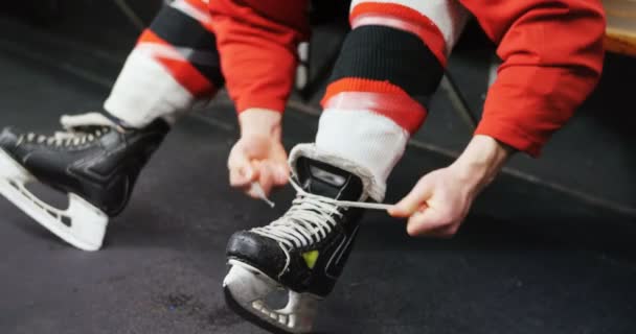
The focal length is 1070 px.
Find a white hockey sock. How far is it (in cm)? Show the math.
Pixel: (146, 93)
Edge pixels: (113, 87), (194, 102)
Apparent span = sqrt((194 - 113)**2 + (102 - 87)**2) = 82 px
True span ~ 14.3 cm
Distance = focal length * true span / apparent span = 1070 * 14.3 / 82 = 186.6 cm
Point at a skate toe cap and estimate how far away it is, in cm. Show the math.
Pixel: (256, 252)
Edge pixels: (229, 240), (284, 264)
Apparent span = sqrt((284 - 229)**2 + (264 - 240)**2) = 60 px
True span ~ 8.1 cm
Distance = focal length * true span / apparent span = 1070 * 8.1 / 60 = 144.4 cm
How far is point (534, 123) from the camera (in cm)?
138.6
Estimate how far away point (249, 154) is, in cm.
158.4
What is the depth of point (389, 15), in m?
1.498
